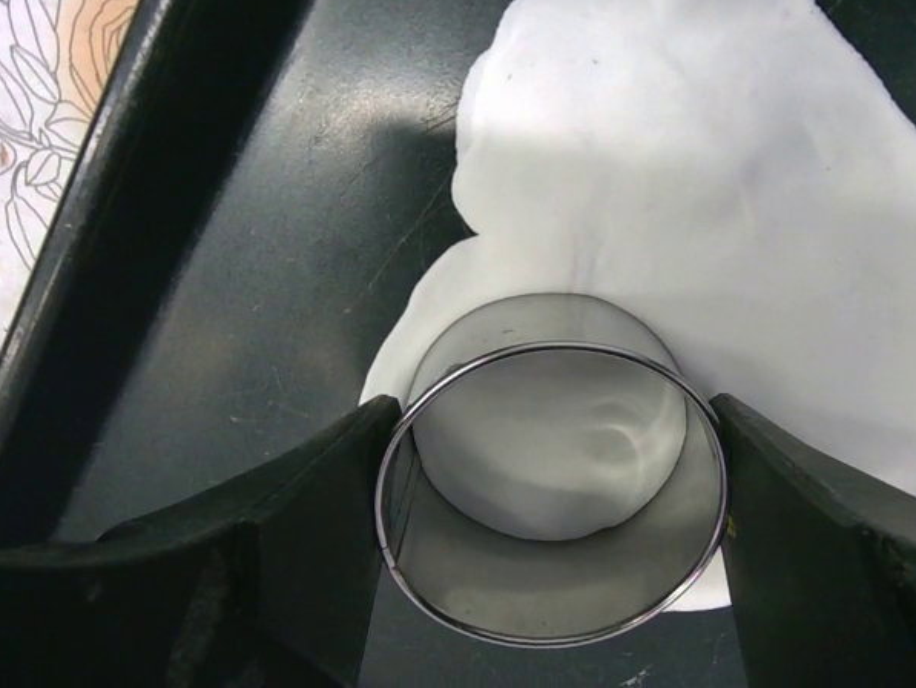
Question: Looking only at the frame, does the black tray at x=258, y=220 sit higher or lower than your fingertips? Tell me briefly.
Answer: The black tray at x=258, y=220 is higher in the frame.

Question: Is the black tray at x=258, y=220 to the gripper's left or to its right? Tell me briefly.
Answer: My answer: left.

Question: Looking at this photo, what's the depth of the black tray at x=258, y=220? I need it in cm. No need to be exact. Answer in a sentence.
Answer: I'd say 14 centimetres.

